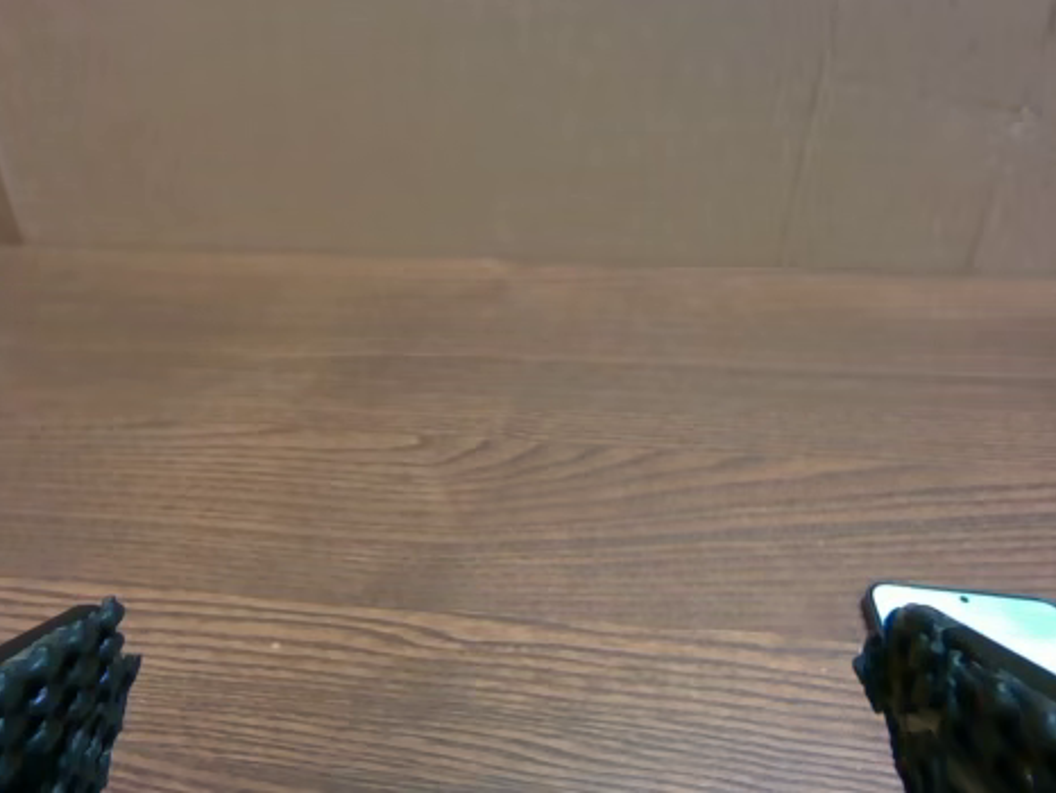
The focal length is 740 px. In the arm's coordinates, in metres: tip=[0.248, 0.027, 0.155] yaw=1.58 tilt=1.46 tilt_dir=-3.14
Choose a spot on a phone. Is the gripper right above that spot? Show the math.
Phone: at (1027, 624)
Spot straight below the gripper: below the picture
Gap right in the picture ≈ 0.216 m
Gap up in the picture ≈ 0.128 m
Picture right, in the arm's axes = (cos(yaw), sin(yaw)) = (cos(1.58), sin(1.58)) = (-0.009, 1.000)
Picture up, in the arm's axes = (-sin(yaw), cos(yaw)) = (-1.000, -0.009)
Move = gap right * picture right + gap up * picture up = 0.216 * (-0.009, 1.000) + 0.128 * (-1.000, -0.009) = (-0.130, 0.215) m
Goal = tip + move = (0.248, 0.027) + (-0.130, 0.215) = (0.118, 0.242) m
Distance to move = sqrt((-0.130)^2 + 0.215^2) = 0.251 m
Lined up (within 0.02 m)? 0.251 >= 0.02, so no
